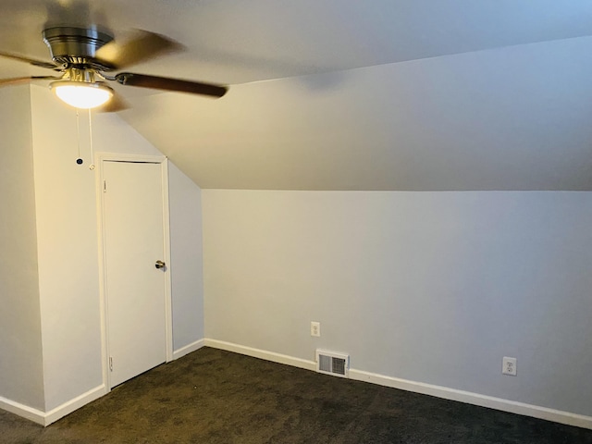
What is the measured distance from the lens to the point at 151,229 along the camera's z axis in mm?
3875

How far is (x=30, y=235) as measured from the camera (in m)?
3.00

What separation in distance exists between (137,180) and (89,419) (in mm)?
1776

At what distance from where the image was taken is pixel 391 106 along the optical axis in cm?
264

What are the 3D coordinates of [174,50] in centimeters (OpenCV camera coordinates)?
(-57, -81, 217)

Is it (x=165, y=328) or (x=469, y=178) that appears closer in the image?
(x=469, y=178)

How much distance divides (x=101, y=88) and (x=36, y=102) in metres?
1.35

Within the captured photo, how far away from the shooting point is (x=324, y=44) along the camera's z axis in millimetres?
2057

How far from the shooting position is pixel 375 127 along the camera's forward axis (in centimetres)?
285

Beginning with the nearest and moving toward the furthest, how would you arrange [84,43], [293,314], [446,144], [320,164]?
[84,43], [446,144], [320,164], [293,314]

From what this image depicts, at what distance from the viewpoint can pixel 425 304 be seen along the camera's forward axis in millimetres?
3451

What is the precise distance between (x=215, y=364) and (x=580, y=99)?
3.32m

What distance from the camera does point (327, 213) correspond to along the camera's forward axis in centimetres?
375

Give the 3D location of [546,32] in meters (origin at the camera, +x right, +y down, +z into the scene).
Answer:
(1.03, -0.78, 1.89)

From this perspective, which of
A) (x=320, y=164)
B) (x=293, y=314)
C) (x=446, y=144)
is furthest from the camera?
(x=293, y=314)

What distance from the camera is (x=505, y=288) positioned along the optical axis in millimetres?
3170

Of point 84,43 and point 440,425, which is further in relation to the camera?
point 440,425

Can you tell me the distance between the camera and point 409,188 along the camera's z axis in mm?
3387

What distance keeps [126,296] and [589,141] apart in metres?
3.33

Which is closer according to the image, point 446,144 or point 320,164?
point 446,144

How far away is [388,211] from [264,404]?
169 cm

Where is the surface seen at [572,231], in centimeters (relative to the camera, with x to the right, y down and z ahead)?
(177, 6, 296)

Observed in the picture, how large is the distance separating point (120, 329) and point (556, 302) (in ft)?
10.4
